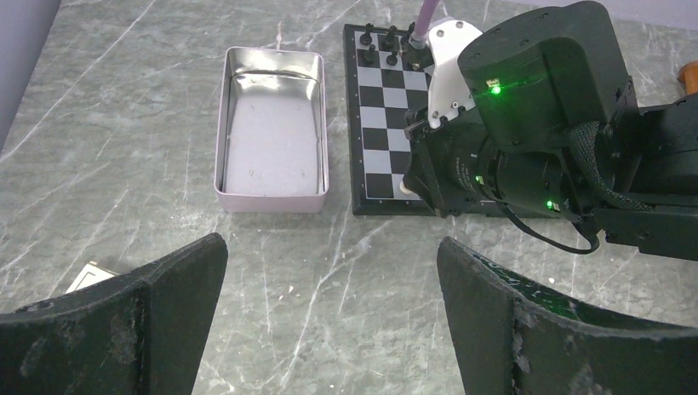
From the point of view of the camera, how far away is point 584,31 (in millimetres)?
169

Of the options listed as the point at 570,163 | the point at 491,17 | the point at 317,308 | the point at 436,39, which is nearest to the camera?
the point at 570,163

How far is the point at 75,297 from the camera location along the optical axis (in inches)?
3.24

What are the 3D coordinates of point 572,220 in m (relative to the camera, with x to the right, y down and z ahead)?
(0.136, 0.014, 0.224)

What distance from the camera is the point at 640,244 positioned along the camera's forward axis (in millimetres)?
187

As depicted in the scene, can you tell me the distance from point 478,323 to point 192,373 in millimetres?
91

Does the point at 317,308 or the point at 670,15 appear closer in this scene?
the point at 317,308

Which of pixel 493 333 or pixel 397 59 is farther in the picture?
pixel 397 59

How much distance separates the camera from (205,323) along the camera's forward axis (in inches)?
4.99

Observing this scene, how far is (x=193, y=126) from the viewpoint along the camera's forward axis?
1.428 feet

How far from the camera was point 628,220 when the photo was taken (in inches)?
7.22

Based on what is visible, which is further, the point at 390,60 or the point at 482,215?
the point at 390,60

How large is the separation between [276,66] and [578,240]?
44.4 cm

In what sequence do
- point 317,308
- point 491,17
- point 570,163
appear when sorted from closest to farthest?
point 570,163
point 317,308
point 491,17

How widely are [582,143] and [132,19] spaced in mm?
542

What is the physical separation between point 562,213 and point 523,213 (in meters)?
0.258

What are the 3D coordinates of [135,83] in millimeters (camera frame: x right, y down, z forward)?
(-261, -139, 443)

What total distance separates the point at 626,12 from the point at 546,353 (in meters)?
0.844

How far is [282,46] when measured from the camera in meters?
0.506

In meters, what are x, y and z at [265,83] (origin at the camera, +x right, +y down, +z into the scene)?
(-0.109, -0.147, 0.475)

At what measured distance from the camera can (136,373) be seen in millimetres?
85

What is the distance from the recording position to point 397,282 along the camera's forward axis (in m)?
0.406

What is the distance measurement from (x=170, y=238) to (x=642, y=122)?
402mm
